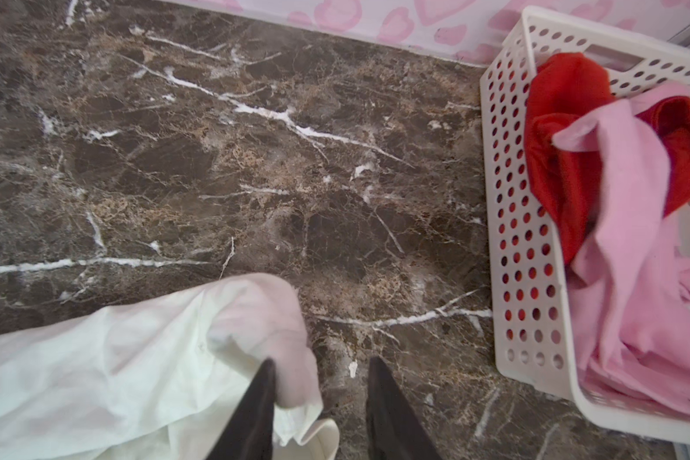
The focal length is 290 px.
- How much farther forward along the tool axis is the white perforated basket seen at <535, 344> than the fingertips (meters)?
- 0.092 m
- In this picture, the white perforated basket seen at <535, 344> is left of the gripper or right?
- right
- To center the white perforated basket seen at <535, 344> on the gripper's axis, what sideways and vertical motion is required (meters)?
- right 0.159 m and down 0.095 m
